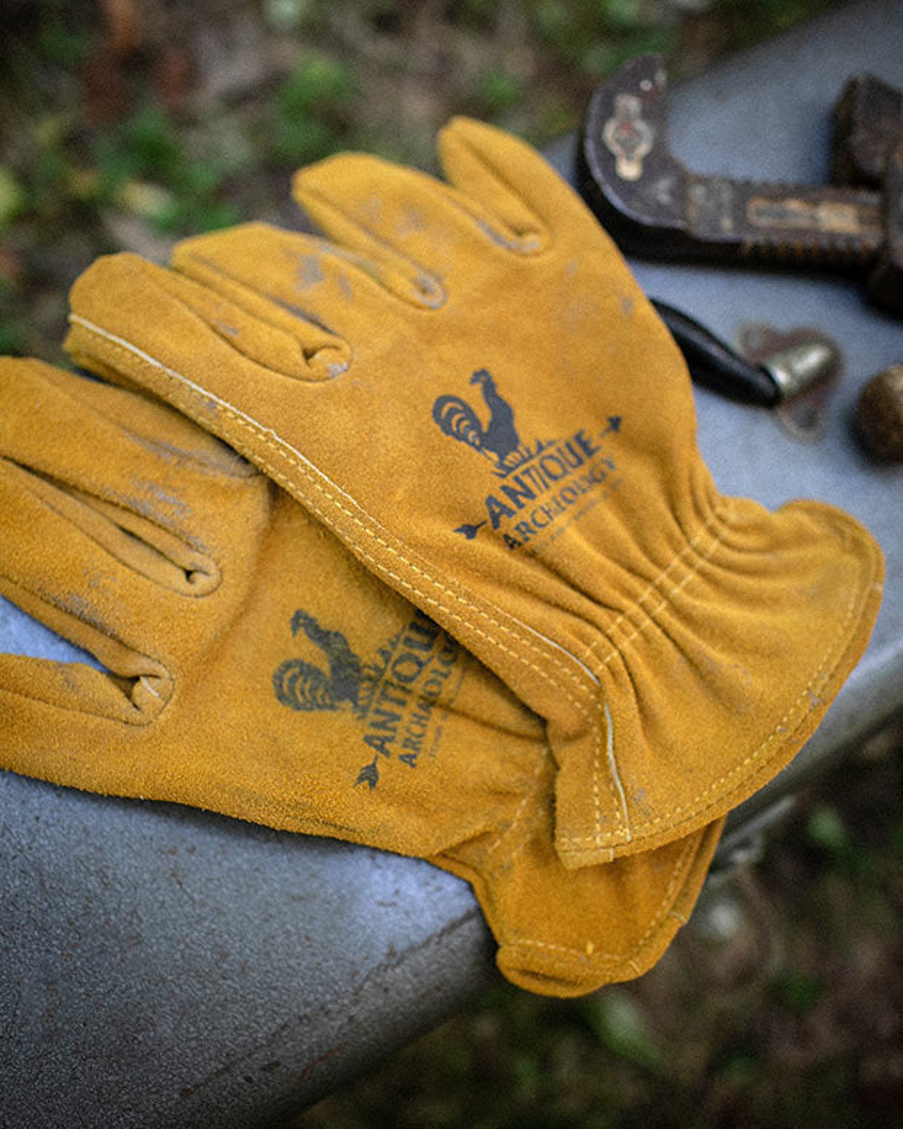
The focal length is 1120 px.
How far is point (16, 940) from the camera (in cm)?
32.2
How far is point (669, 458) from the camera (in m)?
0.366
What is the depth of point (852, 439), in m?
0.415
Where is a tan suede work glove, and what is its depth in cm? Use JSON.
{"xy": [511, 469], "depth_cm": 34.8}
